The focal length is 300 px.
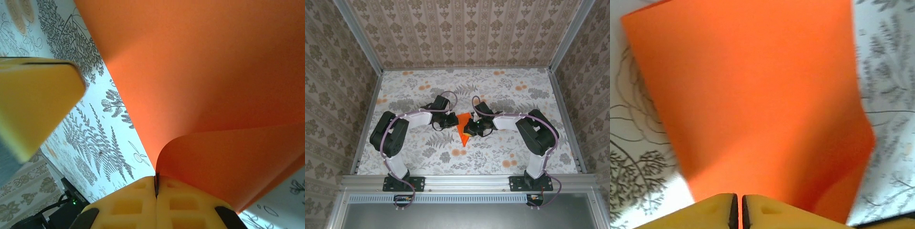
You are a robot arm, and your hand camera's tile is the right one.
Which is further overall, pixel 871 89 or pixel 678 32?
pixel 871 89

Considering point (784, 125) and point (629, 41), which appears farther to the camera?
point (784, 125)

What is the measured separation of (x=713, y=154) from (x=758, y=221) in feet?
0.138

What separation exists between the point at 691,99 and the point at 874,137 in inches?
4.69

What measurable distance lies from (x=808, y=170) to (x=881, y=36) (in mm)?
77

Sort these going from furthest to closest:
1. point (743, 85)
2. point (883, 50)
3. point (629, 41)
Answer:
1. point (883, 50)
2. point (743, 85)
3. point (629, 41)

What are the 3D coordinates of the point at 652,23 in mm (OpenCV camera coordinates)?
(-31, -26, 82)

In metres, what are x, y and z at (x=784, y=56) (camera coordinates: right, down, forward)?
(0.008, -0.023, 0.117)

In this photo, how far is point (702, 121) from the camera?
10.3 cm

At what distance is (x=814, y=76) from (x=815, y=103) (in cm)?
1.3

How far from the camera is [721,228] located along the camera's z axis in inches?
2.72

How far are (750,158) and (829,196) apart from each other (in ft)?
0.206

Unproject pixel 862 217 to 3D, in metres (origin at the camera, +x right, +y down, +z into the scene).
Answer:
(0.062, 0.064, 0.198)

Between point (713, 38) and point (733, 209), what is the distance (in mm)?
52

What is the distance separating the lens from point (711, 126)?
106 millimetres

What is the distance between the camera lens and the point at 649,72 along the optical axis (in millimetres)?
86

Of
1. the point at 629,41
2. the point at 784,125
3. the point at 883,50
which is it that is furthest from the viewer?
the point at 883,50

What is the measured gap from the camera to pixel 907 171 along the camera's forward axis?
221 mm

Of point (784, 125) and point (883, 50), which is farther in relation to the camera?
point (883, 50)

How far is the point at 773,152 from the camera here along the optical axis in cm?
13.0

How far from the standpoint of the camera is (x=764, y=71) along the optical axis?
0.372ft

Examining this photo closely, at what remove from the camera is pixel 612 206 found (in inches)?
3.58

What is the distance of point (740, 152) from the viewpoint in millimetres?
118
